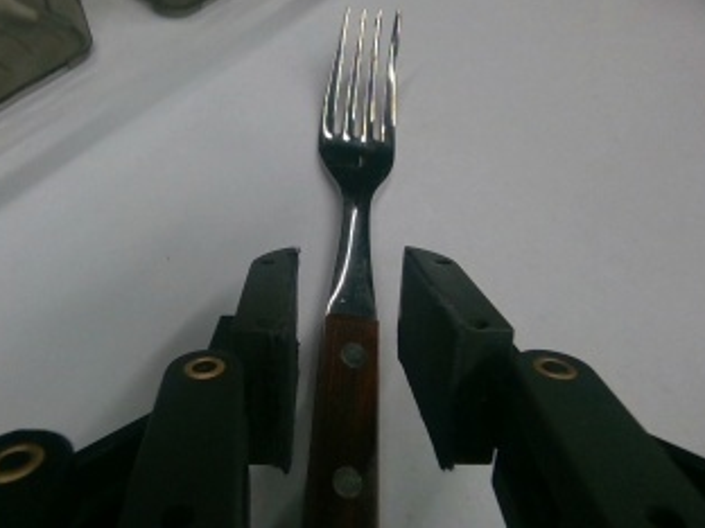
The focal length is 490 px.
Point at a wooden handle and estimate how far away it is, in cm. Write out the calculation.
Pixel: (342, 456)
Endpoints: (312, 420), (376, 420)
Apparent span = 376 − 312 = 64 px
Real span ≈ 1.4 cm
Depth = focal length × real span / apparent span = 490 × 1.4 / 64 = 10.7 cm
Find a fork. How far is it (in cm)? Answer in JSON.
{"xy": [355, 136], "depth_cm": 15.8}
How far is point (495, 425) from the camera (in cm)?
7.2
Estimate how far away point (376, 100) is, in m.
0.168
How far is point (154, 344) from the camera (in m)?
0.118
